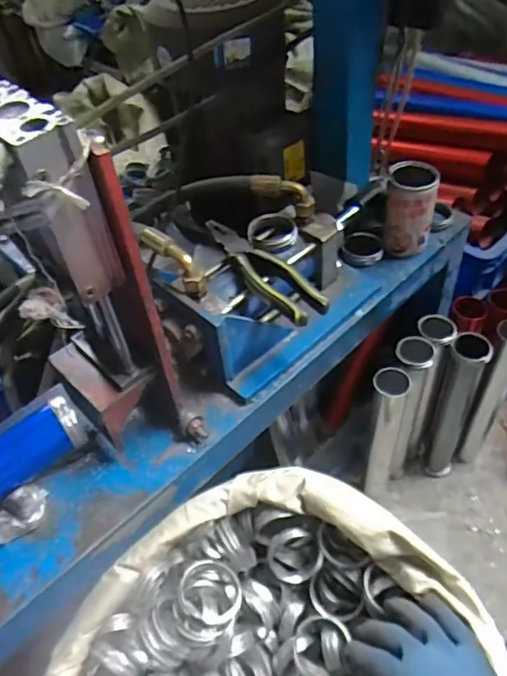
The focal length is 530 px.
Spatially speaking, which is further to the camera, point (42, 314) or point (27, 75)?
point (27, 75)

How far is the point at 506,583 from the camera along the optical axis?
0.89m

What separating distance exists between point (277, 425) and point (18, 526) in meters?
0.52

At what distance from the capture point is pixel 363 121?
70.6 cm

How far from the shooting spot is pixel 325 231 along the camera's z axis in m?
0.64

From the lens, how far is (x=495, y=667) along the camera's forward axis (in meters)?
0.43

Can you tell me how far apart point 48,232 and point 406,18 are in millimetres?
513

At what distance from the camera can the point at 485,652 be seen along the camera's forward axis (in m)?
0.44

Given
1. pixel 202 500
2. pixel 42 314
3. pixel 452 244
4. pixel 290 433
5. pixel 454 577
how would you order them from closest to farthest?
pixel 42 314
pixel 454 577
pixel 202 500
pixel 452 244
pixel 290 433

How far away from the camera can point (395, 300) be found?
0.73 meters

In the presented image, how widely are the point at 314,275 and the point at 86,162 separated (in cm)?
36.1

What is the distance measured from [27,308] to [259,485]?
0.969 ft

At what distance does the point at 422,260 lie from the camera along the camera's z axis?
726mm

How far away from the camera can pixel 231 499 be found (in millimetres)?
547

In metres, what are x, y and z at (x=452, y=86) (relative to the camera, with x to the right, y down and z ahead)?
(0.390, -0.493, 1.047)

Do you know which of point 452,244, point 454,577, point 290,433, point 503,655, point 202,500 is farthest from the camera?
point 290,433

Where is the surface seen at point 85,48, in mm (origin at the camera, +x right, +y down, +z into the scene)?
(-504, -869, 1604)

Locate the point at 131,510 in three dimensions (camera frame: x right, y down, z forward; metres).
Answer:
(-0.119, 0.169, 0.521)

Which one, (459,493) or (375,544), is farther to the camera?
(459,493)

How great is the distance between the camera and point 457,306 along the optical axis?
0.86 m

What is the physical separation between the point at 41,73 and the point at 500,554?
2.26 m

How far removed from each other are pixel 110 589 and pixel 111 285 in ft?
0.95

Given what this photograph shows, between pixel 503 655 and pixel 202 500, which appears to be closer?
pixel 503 655
